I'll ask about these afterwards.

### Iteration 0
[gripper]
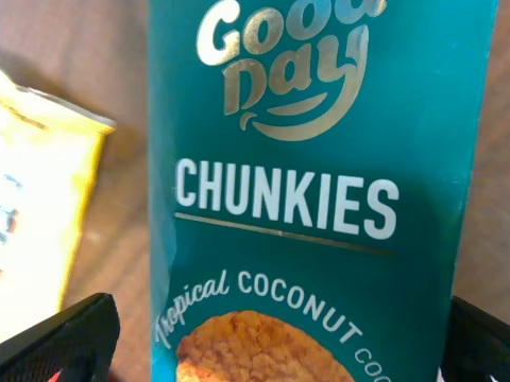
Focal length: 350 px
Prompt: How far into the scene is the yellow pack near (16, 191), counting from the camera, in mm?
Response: Around 158 mm.

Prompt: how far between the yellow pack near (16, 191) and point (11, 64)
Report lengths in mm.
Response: Straight line: 79 mm.

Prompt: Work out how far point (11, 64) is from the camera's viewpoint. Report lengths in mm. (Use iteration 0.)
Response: The camera is 190 mm from point (11, 64).


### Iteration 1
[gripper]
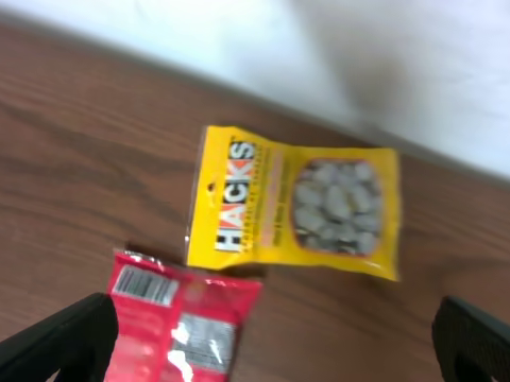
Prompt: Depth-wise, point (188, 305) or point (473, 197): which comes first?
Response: Point (188, 305) is in front.

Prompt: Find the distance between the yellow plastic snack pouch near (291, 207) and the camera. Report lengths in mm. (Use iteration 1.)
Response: Roughly 267 mm.

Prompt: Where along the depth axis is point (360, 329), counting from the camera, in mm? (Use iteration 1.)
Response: That's 267 mm.

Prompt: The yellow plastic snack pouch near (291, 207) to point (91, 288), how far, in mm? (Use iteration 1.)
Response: Looks like 166 mm.

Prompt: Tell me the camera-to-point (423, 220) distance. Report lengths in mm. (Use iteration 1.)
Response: Close to 295 mm.

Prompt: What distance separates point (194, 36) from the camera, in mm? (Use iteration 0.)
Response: Somewhere near 79 mm.

